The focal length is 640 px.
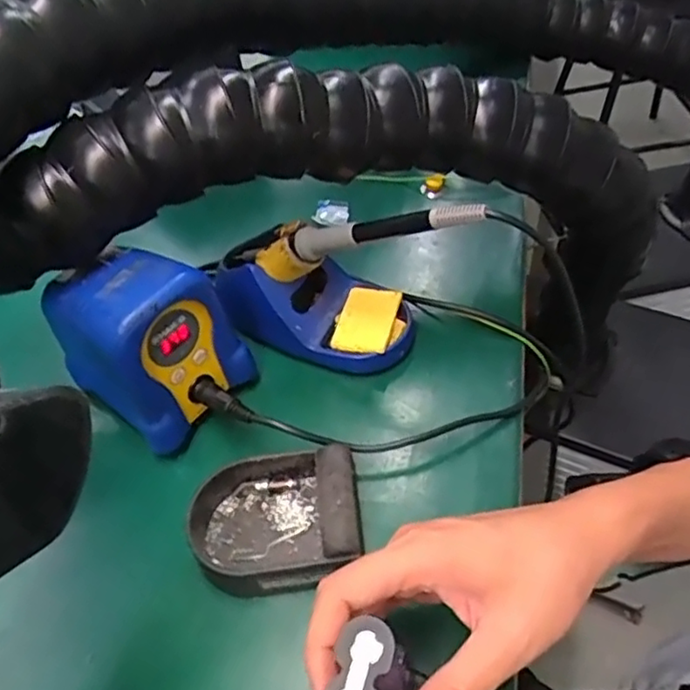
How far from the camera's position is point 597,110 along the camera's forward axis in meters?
2.182

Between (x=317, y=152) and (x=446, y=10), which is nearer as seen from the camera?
(x=317, y=152)

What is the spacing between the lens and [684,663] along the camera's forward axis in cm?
55.0

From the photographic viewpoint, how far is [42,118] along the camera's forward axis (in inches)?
15.03

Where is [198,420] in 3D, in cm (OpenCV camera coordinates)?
(-10.4, 5.4, 46.4)

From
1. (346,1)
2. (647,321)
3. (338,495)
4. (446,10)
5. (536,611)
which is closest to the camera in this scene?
(536,611)

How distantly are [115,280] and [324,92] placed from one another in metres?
0.178

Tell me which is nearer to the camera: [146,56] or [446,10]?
[146,56]

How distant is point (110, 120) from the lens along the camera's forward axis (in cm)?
38.9

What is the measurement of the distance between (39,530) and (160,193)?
21.2 cm

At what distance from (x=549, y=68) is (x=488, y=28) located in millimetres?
104

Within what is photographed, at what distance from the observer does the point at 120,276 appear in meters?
0.403

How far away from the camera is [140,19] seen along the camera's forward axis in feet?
1.356

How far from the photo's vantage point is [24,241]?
1.262 feet

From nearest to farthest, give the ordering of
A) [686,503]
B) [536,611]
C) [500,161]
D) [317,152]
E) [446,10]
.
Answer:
[536,611], [686,503], [317,152], [500,161], [446,10]

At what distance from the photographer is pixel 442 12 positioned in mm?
712

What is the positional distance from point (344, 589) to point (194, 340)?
0.201 metres

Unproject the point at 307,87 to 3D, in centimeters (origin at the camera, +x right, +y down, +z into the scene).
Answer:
(-2.4, -16.2, 40.0)

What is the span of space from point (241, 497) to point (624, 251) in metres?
0.409

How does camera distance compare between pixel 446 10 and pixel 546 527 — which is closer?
pixel 546 527

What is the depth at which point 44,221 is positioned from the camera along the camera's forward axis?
0.384 m

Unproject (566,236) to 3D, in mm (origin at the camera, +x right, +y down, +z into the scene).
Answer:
(198, -97, 564)

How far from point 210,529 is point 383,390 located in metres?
0.158
